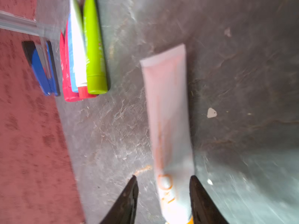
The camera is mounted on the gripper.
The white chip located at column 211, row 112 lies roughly seven centimetres from the fingertips.
